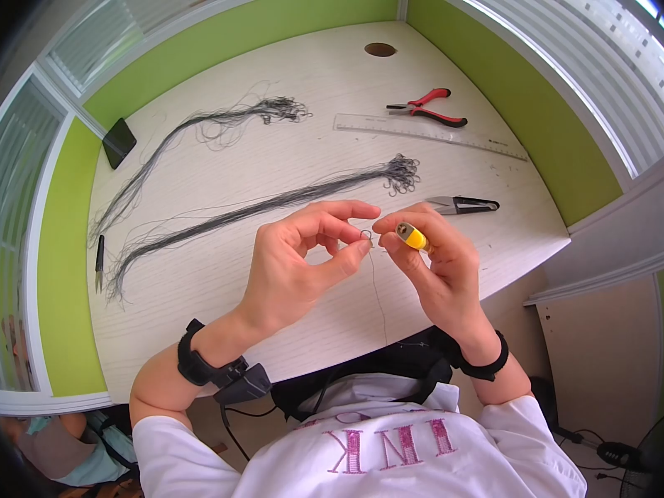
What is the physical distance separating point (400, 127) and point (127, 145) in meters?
0.52

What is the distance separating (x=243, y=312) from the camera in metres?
0.18

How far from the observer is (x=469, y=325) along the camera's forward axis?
0.18m

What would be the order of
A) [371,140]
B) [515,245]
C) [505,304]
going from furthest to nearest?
[505,304] > [371,140] > [515,245]

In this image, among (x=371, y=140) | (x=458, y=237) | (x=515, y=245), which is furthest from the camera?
(x=371, y=140)

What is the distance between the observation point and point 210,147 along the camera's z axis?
34.0cm

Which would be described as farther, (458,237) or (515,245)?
(515,245)

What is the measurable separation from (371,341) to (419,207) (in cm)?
14.9

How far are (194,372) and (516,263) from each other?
0.38 meters

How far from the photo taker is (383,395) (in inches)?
13.50

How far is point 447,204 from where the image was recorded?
0.28m

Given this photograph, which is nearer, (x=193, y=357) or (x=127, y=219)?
(x=193, y=357)

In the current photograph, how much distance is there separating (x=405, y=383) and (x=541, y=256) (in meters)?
0.29

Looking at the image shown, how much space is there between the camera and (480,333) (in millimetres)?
189

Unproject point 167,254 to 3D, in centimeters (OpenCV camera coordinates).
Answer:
(-22.8, 0.8, 30.1)

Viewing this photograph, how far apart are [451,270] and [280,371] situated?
0.677 ft

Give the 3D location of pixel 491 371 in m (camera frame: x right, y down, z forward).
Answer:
(0.172, 0.135, 0.214)

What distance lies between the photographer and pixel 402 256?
0.590ft

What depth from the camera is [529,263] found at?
0.852 feet

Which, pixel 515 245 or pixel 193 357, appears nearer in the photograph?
pixel 193 357

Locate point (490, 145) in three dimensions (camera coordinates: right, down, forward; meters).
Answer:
(0.235, -0.155, 0.303)

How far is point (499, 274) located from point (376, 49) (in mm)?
450

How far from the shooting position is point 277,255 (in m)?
0.18
